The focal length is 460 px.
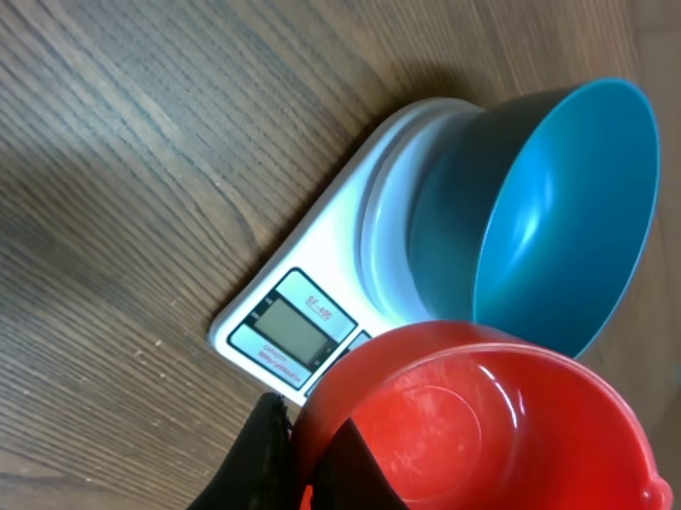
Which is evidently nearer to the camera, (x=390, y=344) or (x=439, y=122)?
(x=390, y=344)

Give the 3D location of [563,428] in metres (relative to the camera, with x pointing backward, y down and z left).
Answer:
(-0.109, 0.040, -0.051)

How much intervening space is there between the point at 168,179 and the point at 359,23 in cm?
13.5

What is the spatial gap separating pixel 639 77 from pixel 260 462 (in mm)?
530

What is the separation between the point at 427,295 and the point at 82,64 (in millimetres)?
195

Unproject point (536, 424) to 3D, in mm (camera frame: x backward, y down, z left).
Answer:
(-110, 39, -45)

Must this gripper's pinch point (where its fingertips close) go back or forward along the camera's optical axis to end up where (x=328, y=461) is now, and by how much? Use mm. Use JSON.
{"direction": "back", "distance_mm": 28}

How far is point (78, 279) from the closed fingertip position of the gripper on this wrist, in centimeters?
15.4

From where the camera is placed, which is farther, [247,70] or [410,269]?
[410,269]

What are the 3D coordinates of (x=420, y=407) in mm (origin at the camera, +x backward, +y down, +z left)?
(-103, 34, -17)

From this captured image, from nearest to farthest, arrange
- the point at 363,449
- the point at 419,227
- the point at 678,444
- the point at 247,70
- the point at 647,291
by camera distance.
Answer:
the point at 363,449, the point at 247,70, the point at 419,227, the point at 647,291, the point at 678,444

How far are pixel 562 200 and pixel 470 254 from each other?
0.476ft

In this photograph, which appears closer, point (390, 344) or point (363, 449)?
point (363, 449)

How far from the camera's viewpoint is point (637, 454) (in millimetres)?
103

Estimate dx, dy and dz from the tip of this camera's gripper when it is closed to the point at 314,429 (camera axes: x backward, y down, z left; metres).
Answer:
(0.019, -0.005, -0.003)

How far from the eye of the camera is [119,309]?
0.21 m

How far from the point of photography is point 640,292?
62.5cm

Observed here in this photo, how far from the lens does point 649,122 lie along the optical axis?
255 mm

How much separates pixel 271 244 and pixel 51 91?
126mm

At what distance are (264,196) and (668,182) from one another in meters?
0.51

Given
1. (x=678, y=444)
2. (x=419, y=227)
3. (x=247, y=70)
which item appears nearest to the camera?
(x=247, y=70)

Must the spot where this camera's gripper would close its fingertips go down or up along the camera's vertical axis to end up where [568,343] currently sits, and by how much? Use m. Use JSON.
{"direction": "down", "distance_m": 0.022}

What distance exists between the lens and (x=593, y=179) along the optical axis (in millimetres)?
299

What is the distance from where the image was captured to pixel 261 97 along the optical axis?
22.9 centimetres

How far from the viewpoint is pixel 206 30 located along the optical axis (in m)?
0.20

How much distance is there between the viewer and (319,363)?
11.01 inches

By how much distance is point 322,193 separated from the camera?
0.880 feet
